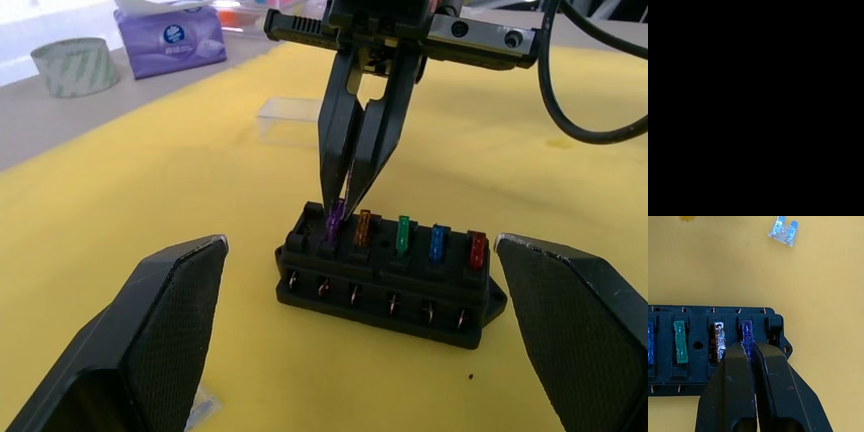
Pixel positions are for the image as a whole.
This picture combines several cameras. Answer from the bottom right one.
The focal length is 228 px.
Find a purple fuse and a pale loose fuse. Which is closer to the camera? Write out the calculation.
Purple fuse: pixel (746, 332), depth ≈ 11.5 cm
Pale loose fuse: pixel (784, 230), depth ≈ 15.6 cm
Compare the depths: 11.5 < 15.6
Answer: purple fuse
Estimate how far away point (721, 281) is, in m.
0.145
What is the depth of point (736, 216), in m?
0.154
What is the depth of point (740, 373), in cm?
7.0
